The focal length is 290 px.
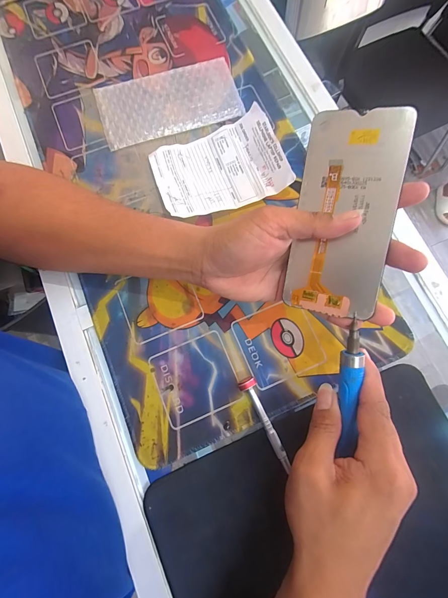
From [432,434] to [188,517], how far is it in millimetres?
244

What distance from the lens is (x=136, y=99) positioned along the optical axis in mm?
361

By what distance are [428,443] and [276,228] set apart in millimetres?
256

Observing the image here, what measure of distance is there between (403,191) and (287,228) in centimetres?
8.7

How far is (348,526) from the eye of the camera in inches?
7.51

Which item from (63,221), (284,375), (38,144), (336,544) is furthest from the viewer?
(38,144)

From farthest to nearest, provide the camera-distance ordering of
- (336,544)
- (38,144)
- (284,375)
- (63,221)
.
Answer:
(38,144) > (284,375) > (63,221) > (336,544)

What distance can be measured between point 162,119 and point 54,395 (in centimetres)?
32.4

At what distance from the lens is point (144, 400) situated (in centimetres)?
29.0

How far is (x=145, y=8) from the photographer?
0.406 m

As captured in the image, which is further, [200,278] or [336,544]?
[200,278]

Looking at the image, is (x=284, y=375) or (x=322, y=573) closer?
(x=322, y=573)

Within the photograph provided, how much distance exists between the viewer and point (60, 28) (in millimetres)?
398

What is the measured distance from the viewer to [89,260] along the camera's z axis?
279 millimetres

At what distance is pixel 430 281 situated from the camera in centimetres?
32.4

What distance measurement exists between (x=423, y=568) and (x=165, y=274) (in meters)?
0.357

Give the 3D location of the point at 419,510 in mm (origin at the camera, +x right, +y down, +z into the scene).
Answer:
(182, 197, 274)

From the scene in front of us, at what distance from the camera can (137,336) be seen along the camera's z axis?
30.4 centimetres

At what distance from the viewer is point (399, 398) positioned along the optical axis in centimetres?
29.4

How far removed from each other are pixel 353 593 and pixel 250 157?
1.306 ft

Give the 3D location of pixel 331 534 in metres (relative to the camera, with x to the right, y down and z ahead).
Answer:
(0.071, 0.155, 0.194)

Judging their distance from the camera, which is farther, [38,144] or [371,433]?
[38,144]

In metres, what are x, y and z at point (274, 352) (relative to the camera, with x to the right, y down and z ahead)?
(0.052, 0.055, 0.301)
